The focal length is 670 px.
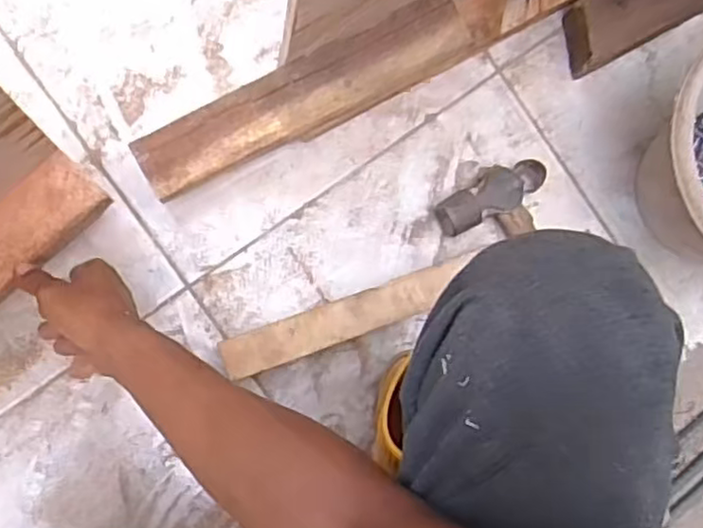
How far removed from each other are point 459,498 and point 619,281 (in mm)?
135

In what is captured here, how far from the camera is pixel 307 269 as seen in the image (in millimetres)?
685

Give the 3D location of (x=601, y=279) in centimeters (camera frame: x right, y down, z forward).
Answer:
(10.8, 0.8, 29.1)

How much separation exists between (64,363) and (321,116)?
0.341m

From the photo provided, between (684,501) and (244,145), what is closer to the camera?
(244,145)

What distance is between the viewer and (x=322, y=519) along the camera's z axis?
14.04 inches

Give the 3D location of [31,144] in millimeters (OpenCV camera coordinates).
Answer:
(-246, -89, 526)

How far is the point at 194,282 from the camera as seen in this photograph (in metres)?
0.667

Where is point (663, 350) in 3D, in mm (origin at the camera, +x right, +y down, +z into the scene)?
(135, 38, 288)

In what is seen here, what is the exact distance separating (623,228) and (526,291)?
1.657 ft

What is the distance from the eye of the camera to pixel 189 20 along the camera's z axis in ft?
2.296

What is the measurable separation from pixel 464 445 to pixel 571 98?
0.550 m

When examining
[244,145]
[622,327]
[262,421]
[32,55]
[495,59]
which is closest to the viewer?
[622,327]

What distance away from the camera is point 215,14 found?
705 millimetres

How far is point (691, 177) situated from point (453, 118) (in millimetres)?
248

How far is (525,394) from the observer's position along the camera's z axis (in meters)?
0.286

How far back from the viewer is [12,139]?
0.501 metres

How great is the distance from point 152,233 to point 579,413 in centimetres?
49.4

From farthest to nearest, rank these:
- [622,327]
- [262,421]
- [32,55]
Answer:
[32,55]
[262,421]
[622,327]

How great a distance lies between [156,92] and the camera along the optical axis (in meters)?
0.688

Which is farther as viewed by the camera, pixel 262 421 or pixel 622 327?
pixel 262 421

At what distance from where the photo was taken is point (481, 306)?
0.296 m

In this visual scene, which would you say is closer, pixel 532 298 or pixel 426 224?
pixel 532 298
